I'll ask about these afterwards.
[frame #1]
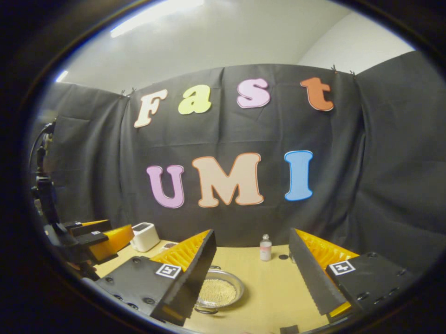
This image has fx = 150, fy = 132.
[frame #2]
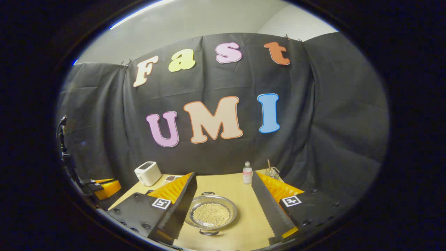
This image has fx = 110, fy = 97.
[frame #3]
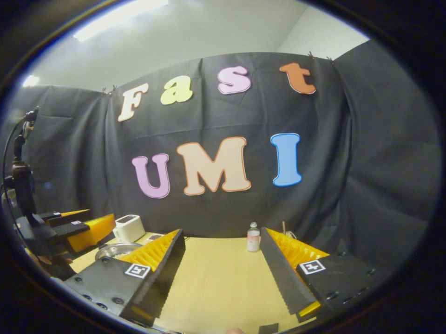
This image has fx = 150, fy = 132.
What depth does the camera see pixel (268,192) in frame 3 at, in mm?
762 millimeters.
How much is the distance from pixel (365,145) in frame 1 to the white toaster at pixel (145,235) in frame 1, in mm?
1532 millimeters.
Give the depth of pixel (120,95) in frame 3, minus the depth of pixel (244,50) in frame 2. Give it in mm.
233 millimeters.
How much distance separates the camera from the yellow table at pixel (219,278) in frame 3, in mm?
438 millimeters.
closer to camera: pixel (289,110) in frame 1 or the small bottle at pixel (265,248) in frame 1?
The small bottle at pixel (265,248) in frame 1.
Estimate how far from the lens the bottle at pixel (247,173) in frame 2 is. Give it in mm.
652 millimeters.
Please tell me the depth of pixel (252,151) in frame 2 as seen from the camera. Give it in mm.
793 millimeters.
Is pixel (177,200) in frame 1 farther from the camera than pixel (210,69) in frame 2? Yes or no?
Yes.
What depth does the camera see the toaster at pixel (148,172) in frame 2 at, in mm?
647 millimeters.
